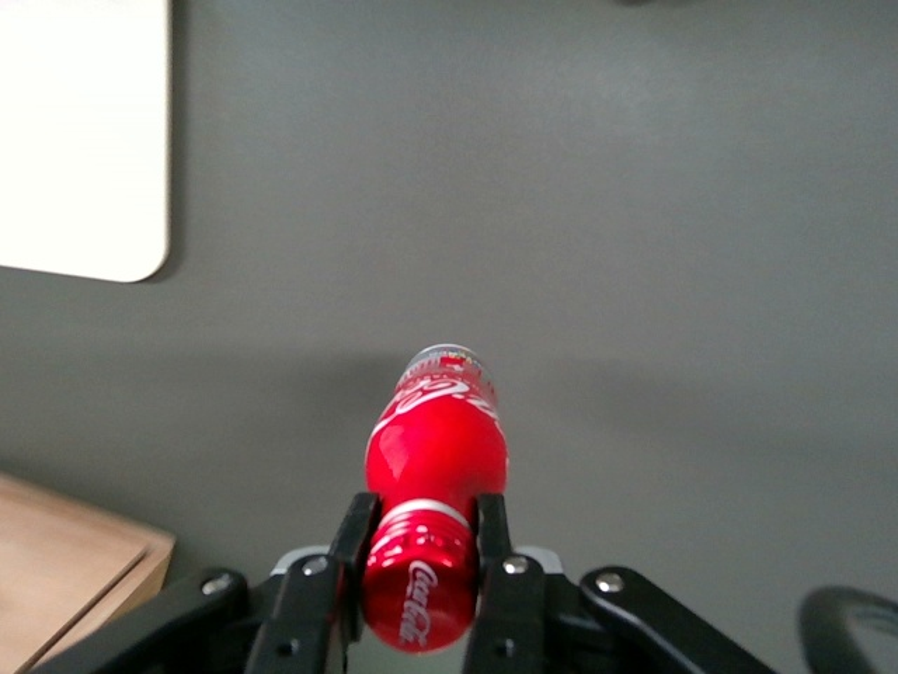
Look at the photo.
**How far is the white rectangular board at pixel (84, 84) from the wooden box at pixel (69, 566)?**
My estimate is 14.5 inches.

